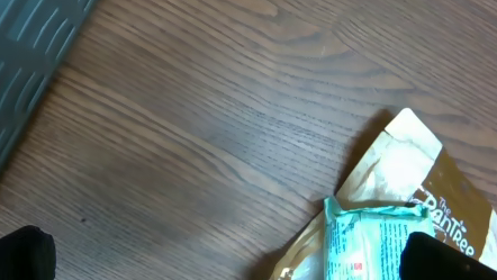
How much left-right adjustment before the fingers are lined up with the teal packet? Answer: Right: 98 mm
Project the fingertip-to-teal packet vector onto the approach axis: how long is it? Answer: 120 mm
